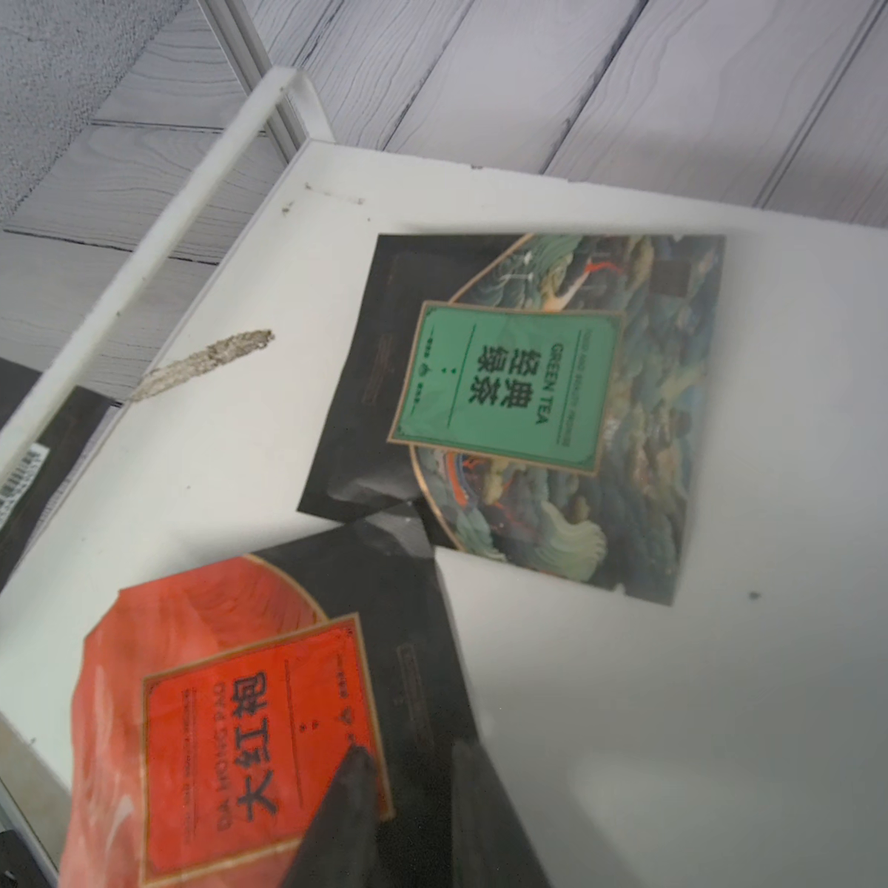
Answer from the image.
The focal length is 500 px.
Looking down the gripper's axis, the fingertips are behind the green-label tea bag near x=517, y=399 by 5.4cm.
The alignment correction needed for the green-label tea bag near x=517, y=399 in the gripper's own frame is 2.3cm right and 4.8cm up.
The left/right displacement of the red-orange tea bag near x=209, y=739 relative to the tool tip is 4.3cm left.
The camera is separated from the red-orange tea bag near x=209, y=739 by 10.0cm.
